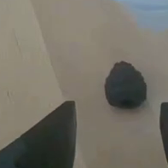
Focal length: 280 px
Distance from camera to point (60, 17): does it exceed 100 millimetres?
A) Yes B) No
A
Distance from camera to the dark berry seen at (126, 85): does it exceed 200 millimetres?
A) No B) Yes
A
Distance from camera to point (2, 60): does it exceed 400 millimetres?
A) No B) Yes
A
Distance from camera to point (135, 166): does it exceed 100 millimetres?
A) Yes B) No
A
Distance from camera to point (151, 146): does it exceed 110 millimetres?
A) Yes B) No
A
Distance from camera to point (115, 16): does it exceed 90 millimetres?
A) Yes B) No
A
